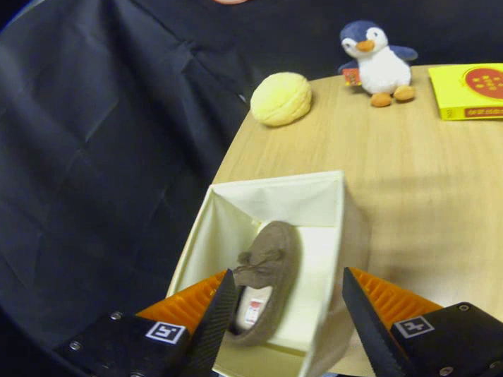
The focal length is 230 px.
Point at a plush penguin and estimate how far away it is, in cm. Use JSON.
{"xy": [379, 63], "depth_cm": 42.2}
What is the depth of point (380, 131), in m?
0.454
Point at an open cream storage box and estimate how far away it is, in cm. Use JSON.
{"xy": [313, 200], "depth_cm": 28.6}
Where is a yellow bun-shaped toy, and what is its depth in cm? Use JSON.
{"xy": [281, 99], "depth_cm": 53.3}
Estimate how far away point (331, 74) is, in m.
0.783
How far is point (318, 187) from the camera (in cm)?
25.4
